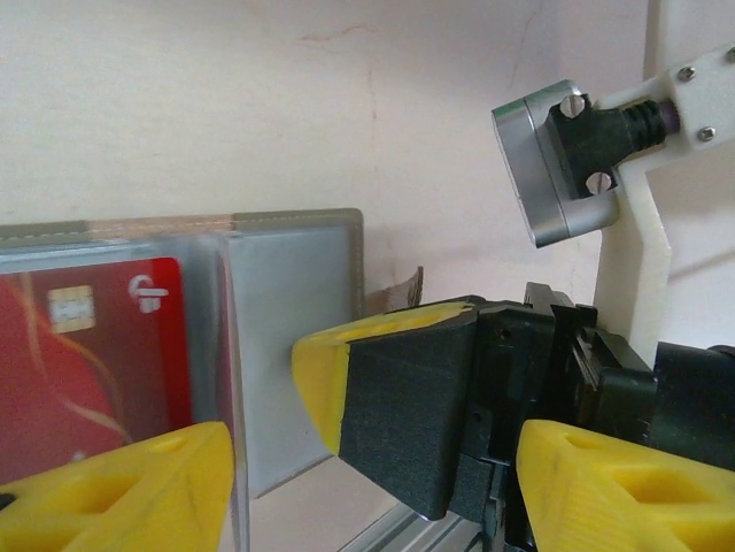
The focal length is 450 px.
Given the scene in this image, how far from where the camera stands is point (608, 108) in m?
0.115

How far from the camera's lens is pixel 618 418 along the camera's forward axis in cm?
8.9

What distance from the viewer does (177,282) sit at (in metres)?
0.133

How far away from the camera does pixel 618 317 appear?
12.9cm

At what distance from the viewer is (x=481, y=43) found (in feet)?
0.822

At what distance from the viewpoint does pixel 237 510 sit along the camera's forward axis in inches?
6.41

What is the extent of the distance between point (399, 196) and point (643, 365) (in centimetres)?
13.5

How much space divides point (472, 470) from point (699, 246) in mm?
566

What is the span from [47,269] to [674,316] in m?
0.664

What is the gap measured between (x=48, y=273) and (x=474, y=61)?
8.90 inches

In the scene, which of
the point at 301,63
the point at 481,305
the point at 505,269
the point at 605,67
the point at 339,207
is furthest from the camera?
the point at 605,67

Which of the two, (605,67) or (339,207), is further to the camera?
(605,67)

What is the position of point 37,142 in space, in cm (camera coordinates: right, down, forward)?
(-8.1, -3.3, 11.0)

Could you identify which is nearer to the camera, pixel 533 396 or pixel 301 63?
pixel 533 396

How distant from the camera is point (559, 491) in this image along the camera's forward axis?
0.247 ft

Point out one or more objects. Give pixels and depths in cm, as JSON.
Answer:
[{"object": "red credit card", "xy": [80, 378], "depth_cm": 11.5}]

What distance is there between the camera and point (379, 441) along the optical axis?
13.1cm

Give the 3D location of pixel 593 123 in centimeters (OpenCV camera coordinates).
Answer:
(5.7, -3.9, 11.4)
